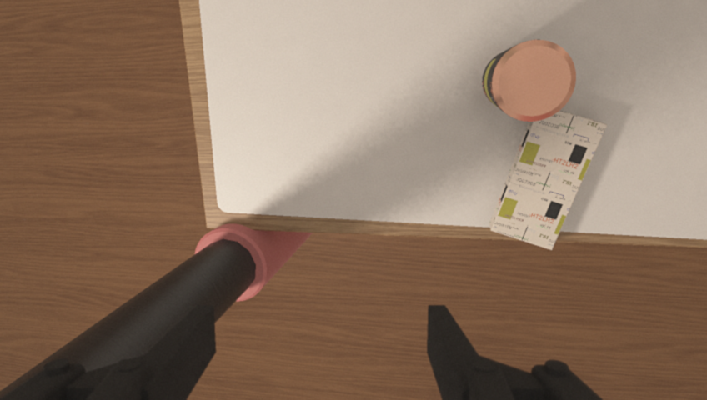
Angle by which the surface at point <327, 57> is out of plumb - 90 degrees
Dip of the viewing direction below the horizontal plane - 71 degrees
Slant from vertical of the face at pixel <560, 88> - 90 degrees
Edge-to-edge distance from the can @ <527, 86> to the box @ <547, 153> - 5 millimetres
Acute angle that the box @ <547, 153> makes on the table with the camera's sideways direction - 75 degrees
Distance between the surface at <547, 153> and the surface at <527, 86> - 131 millimetres
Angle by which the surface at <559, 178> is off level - 0 degrees
